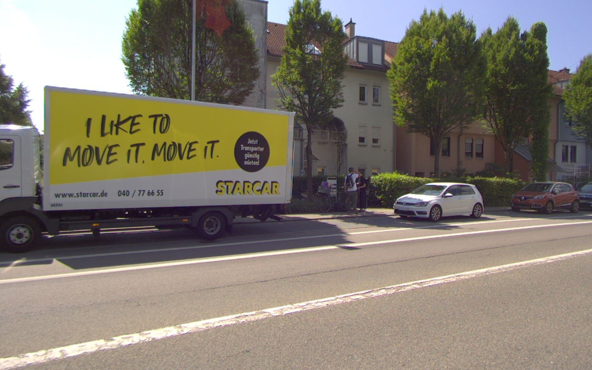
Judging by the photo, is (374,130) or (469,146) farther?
(469,146)

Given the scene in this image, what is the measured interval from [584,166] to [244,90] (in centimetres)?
3041

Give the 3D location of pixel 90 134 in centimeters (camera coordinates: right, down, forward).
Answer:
(-454, -108, 822)

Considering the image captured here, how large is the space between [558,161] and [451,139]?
12.8m

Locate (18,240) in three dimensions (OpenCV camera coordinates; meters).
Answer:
(-5.82, 1.12, 7.81)

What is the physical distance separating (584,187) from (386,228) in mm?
18046

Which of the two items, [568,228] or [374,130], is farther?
[374,130]

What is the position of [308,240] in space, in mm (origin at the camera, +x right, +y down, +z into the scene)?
(300, 1301, 9228)

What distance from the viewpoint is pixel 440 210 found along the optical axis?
15.2 m

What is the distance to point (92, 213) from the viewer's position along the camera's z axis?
8611 mm

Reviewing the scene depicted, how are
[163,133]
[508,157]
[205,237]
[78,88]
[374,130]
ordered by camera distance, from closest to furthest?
[78,88], [163,133], [205,237], [374,130], [508,157]

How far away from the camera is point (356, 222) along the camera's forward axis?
13364 millimetres

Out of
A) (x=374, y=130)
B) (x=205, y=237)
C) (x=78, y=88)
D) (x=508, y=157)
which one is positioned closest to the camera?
(x=78, y=88)

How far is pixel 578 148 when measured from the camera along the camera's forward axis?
36.4 m

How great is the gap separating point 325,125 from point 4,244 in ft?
61.3

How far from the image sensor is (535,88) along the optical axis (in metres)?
24.5

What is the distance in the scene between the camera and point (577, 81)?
30.8 m

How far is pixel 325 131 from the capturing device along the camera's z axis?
25.4 metres

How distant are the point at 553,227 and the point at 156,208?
11.6 metres

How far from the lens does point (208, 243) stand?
8.91 meters

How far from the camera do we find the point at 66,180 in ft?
26.5

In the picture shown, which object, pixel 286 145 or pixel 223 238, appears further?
pixel 286 145

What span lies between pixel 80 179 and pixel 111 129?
4.10ft
